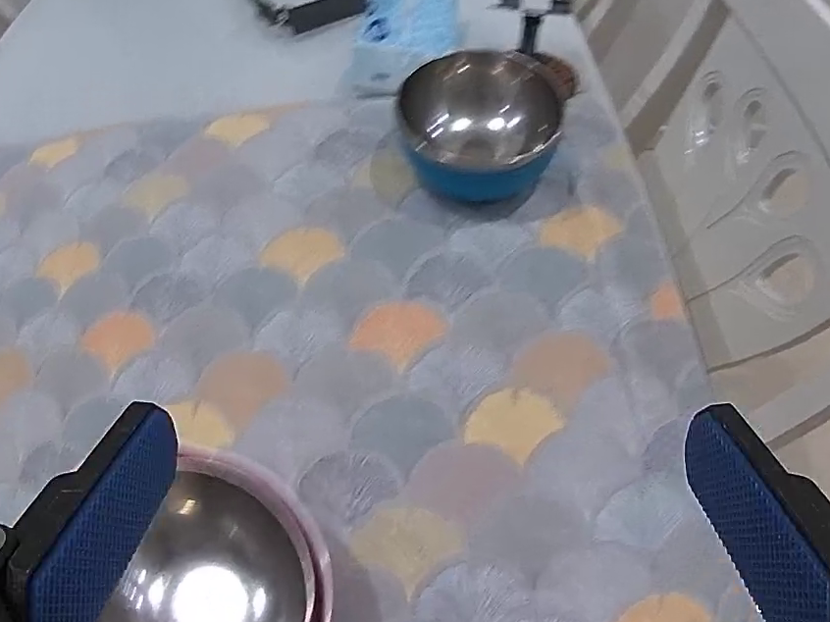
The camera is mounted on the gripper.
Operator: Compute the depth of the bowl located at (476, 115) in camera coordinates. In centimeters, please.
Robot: The camera is 44.6 cm from the bowl located at (476, 115).
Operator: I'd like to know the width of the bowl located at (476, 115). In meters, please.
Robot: roughly 0.112 m
